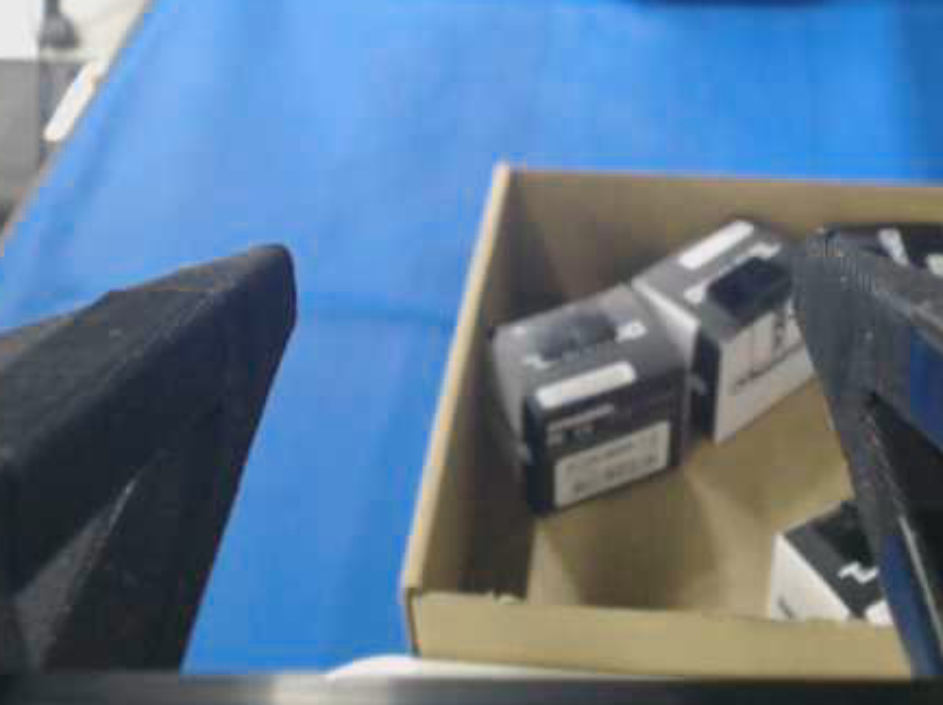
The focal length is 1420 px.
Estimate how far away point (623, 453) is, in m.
0.495
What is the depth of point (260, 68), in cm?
72.8
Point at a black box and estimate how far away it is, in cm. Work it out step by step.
Location: (593, 418)
Endpoints: (497, 429), (682, 365)
Apparent size = sqrt((682 - 497)^2 + (429 - 365)^2) = 196 px
True size: about 7.0 cm
Depth = focal length * true size / apparent size = 1420 * 7.0 / 196 = 50.7 cm
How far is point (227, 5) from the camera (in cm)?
77.7
